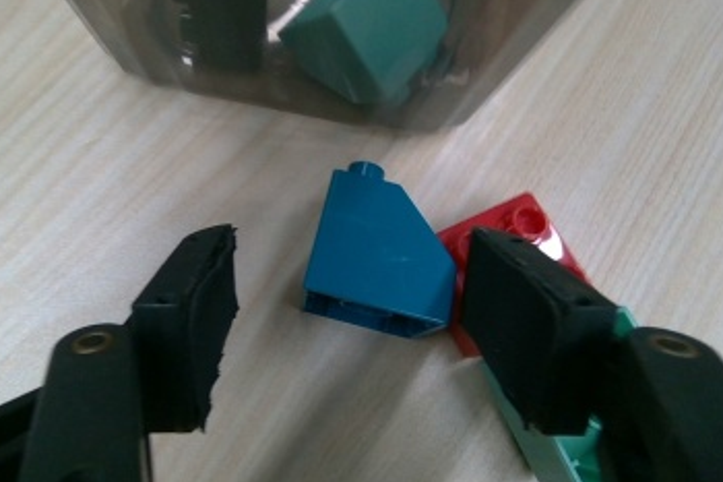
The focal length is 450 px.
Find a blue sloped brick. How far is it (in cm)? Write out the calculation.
Location: (381, 251)
Edge pixels: (316, 231), (456, 268)
Size in the image = √((456 - 316)² + (268 - 231)²) = 145 px
Actual size ≈ 3.1 cm
Distance from the camera = focal length · actual size / size in the image = 450 · 3.1 / 145 = 9.6 cm
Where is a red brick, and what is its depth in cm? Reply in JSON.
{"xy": [517, 222], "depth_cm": 10.1}
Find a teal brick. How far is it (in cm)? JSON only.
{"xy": [564, 452], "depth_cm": 8.7}
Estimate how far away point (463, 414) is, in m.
0.118
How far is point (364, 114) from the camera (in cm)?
13.4
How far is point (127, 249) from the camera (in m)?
0.128
